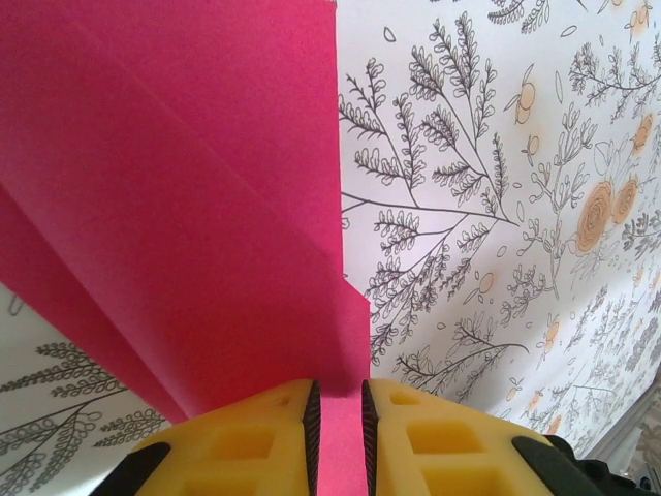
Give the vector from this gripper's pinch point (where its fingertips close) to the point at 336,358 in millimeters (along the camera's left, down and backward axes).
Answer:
(1, -9, -1)

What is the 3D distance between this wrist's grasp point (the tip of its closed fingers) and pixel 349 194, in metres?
0.05

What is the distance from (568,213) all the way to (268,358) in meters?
0.17

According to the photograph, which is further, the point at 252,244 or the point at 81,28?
the point at 252,244

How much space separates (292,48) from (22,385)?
7.6 cm

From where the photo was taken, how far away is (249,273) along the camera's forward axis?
7.6 centimetres

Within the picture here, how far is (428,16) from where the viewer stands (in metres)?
0.10

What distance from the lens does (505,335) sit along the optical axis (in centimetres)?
18.5

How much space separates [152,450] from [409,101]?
9.5 cm

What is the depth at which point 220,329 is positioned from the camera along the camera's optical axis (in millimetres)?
77

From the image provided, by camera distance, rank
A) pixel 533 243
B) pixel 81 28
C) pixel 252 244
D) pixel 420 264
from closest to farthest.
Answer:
1. pixel 81 28
2. pixel 252 244
3. pixel 420 264
4. pixel 533 243

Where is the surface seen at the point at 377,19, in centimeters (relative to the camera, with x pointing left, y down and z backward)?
(-1.0, -5.2, -9.1)

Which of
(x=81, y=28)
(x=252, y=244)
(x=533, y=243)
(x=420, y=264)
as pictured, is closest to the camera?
(x=81, y=28)

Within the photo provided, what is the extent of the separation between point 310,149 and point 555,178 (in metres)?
0.13

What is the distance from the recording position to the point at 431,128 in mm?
113

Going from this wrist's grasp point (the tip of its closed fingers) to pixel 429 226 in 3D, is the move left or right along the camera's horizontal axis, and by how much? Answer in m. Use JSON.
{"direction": "right", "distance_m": 0.028}

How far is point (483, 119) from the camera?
0.13 m

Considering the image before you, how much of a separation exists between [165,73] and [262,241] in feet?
0.10

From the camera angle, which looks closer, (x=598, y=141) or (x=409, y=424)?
(x=409, y=424)

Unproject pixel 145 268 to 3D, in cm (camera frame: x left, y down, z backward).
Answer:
(3.2, 0.3, -6.7)

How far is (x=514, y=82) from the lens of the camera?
13.1 centimetres

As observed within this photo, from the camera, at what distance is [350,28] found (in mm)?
87

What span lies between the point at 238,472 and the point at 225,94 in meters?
0.06

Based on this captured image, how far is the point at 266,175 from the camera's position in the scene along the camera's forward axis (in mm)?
77

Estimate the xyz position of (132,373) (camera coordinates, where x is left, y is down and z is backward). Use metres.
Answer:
(0.039, 0.024, -0.077)

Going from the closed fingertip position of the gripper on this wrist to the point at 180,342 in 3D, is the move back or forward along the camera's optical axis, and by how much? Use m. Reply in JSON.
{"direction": "back", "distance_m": 0.018}

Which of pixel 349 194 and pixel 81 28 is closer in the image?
pixel 81 28
